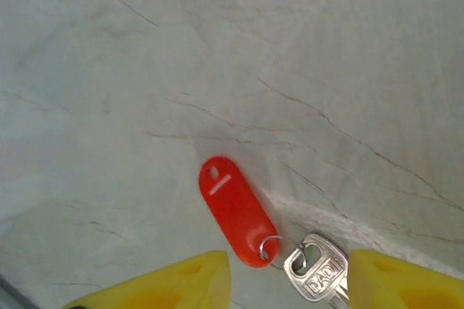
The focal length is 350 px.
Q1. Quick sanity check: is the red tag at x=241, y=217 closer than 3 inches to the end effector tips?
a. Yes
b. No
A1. a

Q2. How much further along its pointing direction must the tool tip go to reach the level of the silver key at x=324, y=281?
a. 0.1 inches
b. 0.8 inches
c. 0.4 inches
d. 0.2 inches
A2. b

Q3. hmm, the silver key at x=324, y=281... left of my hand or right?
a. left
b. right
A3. b

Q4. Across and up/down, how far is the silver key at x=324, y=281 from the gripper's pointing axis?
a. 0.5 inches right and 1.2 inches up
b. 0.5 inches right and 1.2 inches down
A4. b

